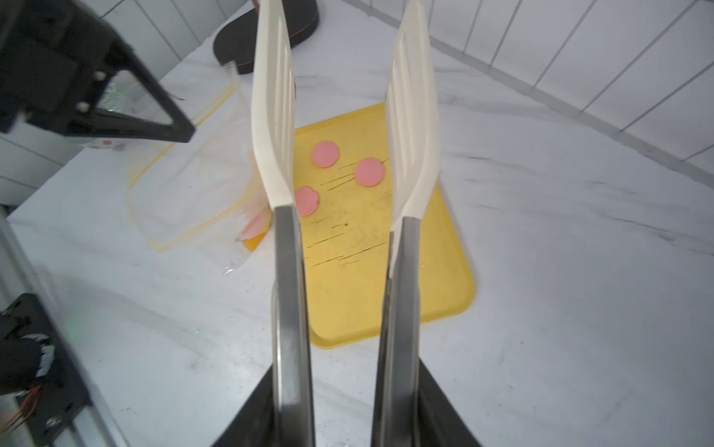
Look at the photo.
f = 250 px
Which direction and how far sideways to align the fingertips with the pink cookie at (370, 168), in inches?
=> Maybe 1.2 in to the right.
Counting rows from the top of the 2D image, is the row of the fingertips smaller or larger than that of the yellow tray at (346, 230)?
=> The row number is larger for the fingertips.
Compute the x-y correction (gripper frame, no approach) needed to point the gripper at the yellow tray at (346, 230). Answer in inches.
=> It's 0.2 in to the left and 3.0 in down in the gripper's frame.
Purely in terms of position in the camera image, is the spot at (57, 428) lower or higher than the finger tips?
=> In the camera image, the spot at (57, 428) appears lower than the finger tips.
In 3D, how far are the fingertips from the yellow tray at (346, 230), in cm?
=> My estimate: 25.8 cm.
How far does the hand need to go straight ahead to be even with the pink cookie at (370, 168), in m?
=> Roughly 0.306 m.
